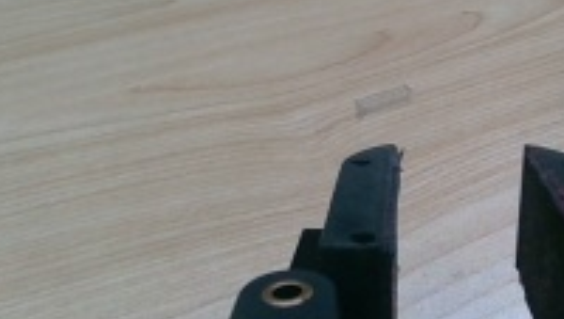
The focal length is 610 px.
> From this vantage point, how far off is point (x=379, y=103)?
8.4 in
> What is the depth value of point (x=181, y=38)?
10.1 in
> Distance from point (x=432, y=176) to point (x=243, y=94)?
3.0 in
